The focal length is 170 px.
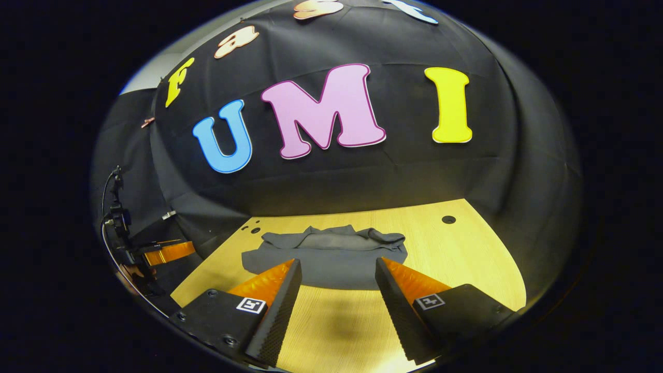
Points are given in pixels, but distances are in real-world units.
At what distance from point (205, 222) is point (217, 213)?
0.117 metres

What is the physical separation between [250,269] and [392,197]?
2.007 feet

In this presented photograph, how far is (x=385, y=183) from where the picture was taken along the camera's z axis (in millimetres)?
586

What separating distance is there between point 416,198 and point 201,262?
49.34 inches

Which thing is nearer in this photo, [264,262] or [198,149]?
[264,262]

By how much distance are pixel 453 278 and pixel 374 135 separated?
0.511 meters

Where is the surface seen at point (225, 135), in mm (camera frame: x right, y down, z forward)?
(-425, -246, 522)

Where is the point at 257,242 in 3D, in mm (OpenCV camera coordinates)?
(-332, 256, 651)

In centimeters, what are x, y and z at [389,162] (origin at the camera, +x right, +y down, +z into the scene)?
(19.1, -10.9, 52.8)

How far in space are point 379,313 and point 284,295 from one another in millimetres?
304

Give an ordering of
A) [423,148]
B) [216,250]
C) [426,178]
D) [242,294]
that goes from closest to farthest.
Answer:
1. [242,294]
2. [423,148]
3. [426,178]
4. [216,250]

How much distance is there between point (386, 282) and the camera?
108mm

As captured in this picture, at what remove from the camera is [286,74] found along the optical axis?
0.392 meters

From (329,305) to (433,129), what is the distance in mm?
632

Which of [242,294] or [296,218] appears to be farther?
[296,218]

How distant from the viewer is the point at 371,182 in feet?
1.946

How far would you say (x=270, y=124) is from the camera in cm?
49.5

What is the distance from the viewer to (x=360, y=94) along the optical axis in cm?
40.4

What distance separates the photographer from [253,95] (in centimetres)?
44.1

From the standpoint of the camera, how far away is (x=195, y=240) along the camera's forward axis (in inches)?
28.77

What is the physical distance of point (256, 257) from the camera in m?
0.516

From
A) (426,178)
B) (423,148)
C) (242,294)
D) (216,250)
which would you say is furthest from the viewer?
(216,250)

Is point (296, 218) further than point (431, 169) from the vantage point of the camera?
Yes
